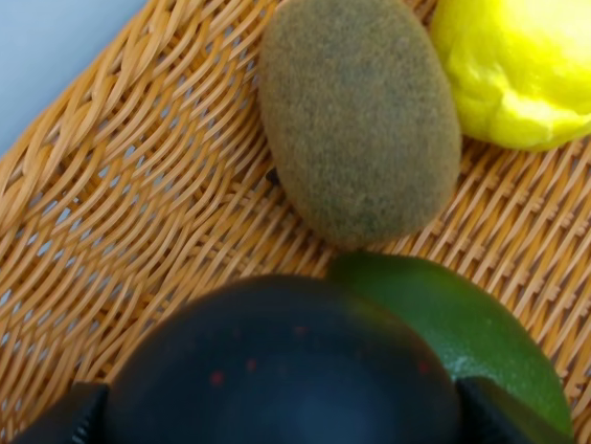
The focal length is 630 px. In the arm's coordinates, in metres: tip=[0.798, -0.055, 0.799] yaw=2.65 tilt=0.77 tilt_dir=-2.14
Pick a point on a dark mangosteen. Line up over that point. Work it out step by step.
Dark mangosteen: at (282, 384)
Spot straight below the gripper: (279, 401)
Offset right in the picture ~ -0.004 m
Offset up in the picture ~ -0.003 m
Picture right, in the arm's axes = (cos(yaw), sin(yaw)) = (cos(2.65), sin(2.65)) = (-0.882, 0.472)
Picture up, in the arm's axes = (-sin(yaw), cos(yaw)) = (-0.472, -0.882)
Move = offset right * picture right + offset up * picture up = -0.004 * (-0.882, 0.472) + (-0.003) * (-0.472, -0.882) = (0.005, 0.001) m
Target = tip + move = (0.798, -0.055) + (0.005, 0.001) = (0.803, -0.054) m
Distance to move = sqrt(0.005**2 + 0.001**2) = 0.005 m
Lined up before moving (within 0.02 m)? 0.005 < 0.02, so yes
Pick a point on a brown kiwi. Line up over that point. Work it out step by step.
Brown kiwi: at (360, 111)
Spot straight below the gripper: (279, 401)
Offset right in the picture ~ 0.024 m
Offset up in the picture ~ 0.076 m
Picture right, in the arm's axes = (cos(yaw), sin(yaw)) = (cos(2.65), sin(2.65)) = (-0.882, 0.472)
Picture up, in the arm's axes = (-sin(yaw), cos(yaw)) = (-0.472, -0.882)
Move = offset right * picture right + offset up * picture up = 0.024 * (-0.882, 0.472) + 0.076 * (-0.472, -0.882) = (-0.057, -0.056) m
Target = tip + move = (0.798, -0.055) + (-0.057, -0.056) = (0.741, -0.111) m
Distance to move = sqrt((-0.057)**2 + (-0.056)**2) = 0.080 m
Lined up before moving (within 0.02 m)? 0.080 >= 0.02, so no
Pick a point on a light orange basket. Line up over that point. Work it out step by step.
Light orange basket: at (80, 254)
Spot straight below the gripper: (279, 401)
Offset right in the picture ~ -0.051 m
Offset up in the picture ~ 0.047 m
Picture right, in the arm's axes = (cos(yaw), sin(yaw)) = (cos(2.65), sin(2.65)) = (-0.882, 0.472)
Picture up, in the arm's axes = (-sin(yaw), cos(yaw)) = (-0.472, -0.882)
Move = offset right * picture right + offset up * picture up = -0.051 * (-0.882, 0.472) + 0.047 * (-0.472, -0.882) = (0.023, -0.066) m
Target = tip + move = (0.798, -0.055) + (0.023, -0.066) = (0.821, -0.121) m
Distance to move = sqrt(0.023**2 + (-0.066)**2) = 0.070 m
Lined up before moving (within 0.02 m)? 0.070 >= 0.02, so no
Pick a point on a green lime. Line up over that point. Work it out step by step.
Green lime: at (466, 327)
Spot straight below the gripper: (279, 401)
Offset right in the picture ~ 0.043 m
Offset up in the picture ~ 0.017 m
Picture right, in the arm's axes = (cos(yaw), sin(yaw)) = (cos(2.65), sin(2.65)) = (-0.882, 0.472)
Picture up, in the arm's axes = (-sin(yaw), cos(yaw)) = (-0.472, -0.882)
Move = offset right * picture right + offset up * picture up = 0.043 * (-0.882, 0.472) + 0.017 * (-0.472, -0.882) = (-0.046, 0.005) m
Target = tip + move = (0.798, -0.055) + (-0.046, 0.005) = (0.752, -0.050) m
Distance to move = sqrt((-0.046)**2 + 0.005**2) = 0.046 m
Lined up before moving (within 0.02 m)? 0.046 >= 0.02, so no
